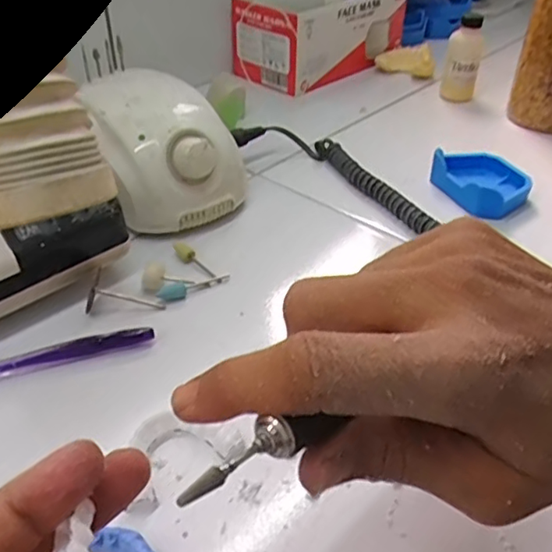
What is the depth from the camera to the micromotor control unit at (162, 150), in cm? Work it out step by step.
Edges: (137, 67), (198, 227)
Actual size across the line of sight ≈ 13.2 cm
Apparent size = √((198 - 137)² + (227 - 67)²) = 171 px
Focal length ≈ 580 px
Distance = focal length × actual size / apparent size = 580 × 13.2 / 171 = 44.8 cm
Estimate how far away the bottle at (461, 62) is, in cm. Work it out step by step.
Edges: (472, 12), (454, 102)
Actual size across the line of sight ≈ 9.7 cm
Apparent size = √((472 - 454)² + (102 - 12)²) = 92 px
Distance = focal length × actual size / apparent size = 580 × 9.7 / 92 = 61.2 cm
